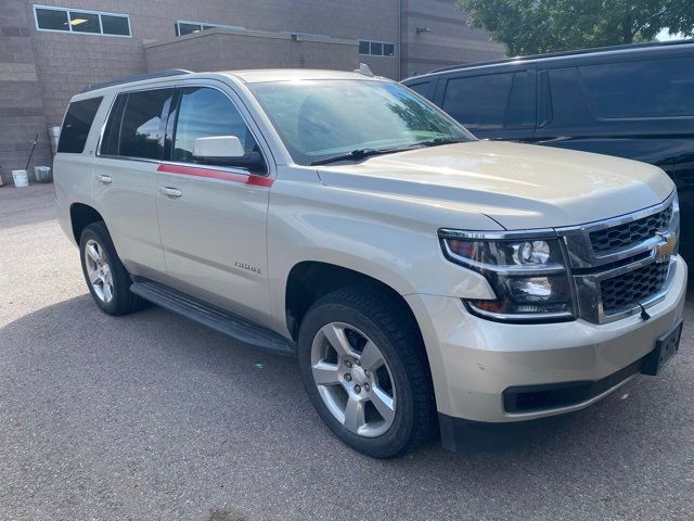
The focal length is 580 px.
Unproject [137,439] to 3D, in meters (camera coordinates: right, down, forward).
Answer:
(-1.18, 1.00, 3.27)

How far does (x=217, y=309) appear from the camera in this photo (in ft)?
13.0

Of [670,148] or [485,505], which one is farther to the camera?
[670,148]

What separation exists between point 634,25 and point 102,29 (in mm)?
15594

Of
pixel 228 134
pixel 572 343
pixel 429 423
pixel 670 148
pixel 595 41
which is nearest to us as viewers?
pixel 572 343

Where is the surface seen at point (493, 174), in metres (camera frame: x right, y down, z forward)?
(0.71, -0.42, 2.80)

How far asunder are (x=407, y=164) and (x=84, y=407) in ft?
8.18

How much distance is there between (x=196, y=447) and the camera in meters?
3.16

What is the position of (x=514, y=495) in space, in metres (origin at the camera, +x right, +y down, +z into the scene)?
(0.77, 1.07, 2.65)

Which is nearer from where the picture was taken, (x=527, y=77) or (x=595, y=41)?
(x=527, y=77)

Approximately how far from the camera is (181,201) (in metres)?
3.84

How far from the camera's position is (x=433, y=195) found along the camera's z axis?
258cm

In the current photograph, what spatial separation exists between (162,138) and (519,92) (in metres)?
3.35

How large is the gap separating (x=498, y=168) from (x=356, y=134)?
986 mm

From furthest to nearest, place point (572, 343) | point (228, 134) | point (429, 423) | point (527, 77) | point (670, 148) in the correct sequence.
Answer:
1. point (527, 77)
2. point (670, 148)
3. point (228, 134)
4. point (429, 423)
5. point (572, 343)

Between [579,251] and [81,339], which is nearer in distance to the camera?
[579,251]

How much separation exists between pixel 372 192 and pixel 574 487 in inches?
64.9

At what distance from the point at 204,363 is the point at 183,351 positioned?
31 centimetres

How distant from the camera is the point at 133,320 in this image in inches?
202

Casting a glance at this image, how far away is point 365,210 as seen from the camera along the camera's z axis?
2.70m

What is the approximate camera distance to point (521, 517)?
2510 millimetres

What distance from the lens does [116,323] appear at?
16.6 feet

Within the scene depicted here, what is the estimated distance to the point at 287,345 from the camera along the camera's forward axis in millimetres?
3379
